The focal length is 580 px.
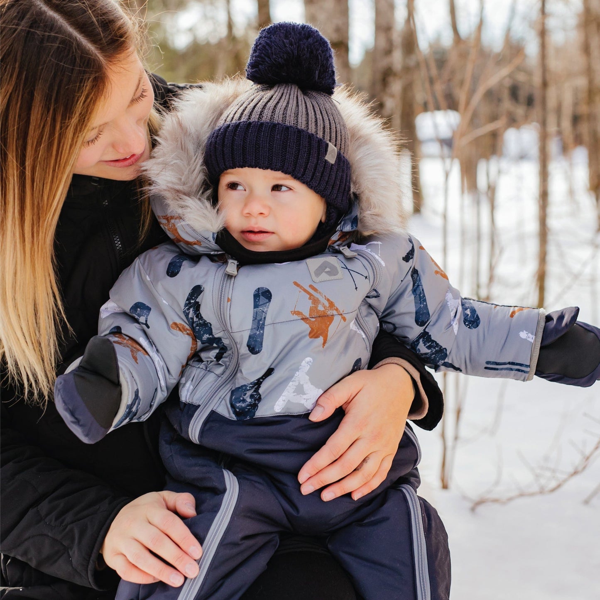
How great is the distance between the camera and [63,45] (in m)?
1.19

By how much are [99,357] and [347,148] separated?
83cm

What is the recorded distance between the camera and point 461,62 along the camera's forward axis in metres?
3.72

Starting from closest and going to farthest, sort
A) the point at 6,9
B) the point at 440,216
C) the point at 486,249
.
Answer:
the point at 6,9
the point at 440,216
the point at 486,249

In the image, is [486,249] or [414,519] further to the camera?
[486,249]

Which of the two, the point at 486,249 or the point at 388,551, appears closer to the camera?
the point at 388,551

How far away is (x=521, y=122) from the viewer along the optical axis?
2.74 meters

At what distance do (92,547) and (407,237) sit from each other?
1.02 m

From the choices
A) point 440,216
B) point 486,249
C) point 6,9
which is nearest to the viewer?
point 6,9

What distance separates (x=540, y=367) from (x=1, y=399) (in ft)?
4.22

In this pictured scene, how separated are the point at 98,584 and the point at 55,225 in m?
0.78

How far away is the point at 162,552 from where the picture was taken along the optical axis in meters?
1.10

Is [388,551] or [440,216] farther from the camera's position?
[440,216]

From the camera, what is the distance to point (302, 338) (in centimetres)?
130

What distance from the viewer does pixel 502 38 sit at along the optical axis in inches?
98.7

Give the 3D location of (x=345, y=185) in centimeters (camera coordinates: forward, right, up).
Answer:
(148, 12, 29)

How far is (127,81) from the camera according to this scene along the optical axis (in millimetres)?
1298

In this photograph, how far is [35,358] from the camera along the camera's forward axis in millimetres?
1311

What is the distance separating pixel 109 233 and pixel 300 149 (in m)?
0.51

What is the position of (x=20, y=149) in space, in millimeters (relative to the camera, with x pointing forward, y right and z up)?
(1223, -589, 317)

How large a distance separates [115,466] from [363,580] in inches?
24.8

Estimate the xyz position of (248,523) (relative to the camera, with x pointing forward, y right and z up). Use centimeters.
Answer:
(119, -11, -46)

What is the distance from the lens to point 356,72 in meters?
15.6
